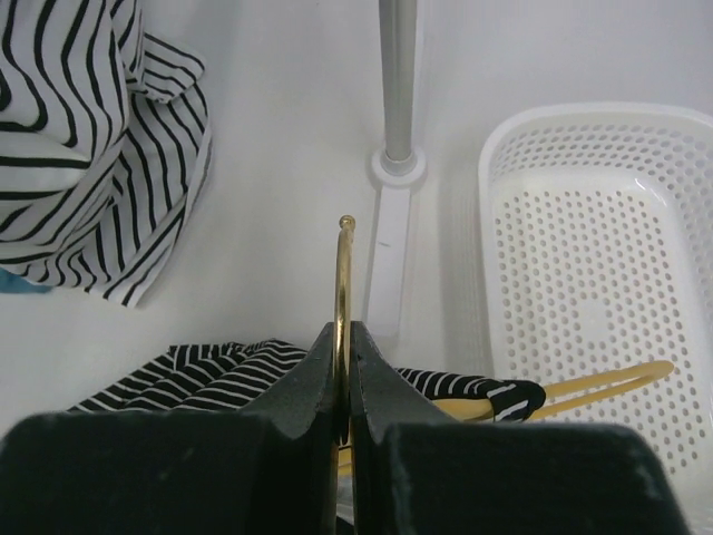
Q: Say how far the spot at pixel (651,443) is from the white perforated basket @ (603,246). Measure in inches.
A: Around 7.3 inches
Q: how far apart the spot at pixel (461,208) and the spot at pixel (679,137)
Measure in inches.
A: Around 8.1 inches
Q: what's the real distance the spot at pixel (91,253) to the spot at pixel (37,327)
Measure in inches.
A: Around 3.6 inches
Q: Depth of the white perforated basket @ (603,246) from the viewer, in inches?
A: Around 17.1 inches
